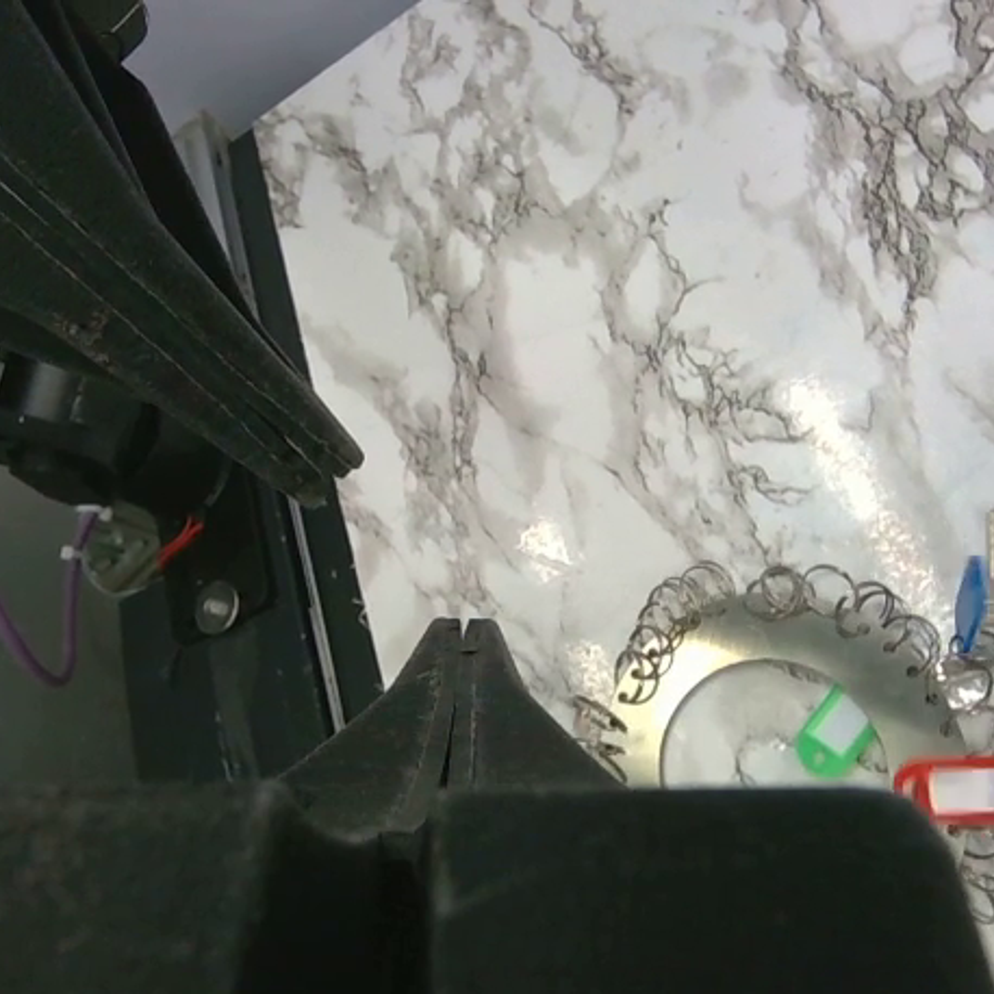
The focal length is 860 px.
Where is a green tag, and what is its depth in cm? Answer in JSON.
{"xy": [838, 732], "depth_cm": 32.4}
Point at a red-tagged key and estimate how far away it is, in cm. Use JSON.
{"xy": [960, 791], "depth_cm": 28.9}
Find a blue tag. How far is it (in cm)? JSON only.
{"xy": [969, 613], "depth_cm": 31.4}
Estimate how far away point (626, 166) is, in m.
0.44
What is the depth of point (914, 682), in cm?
31.8
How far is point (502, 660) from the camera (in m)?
0.12
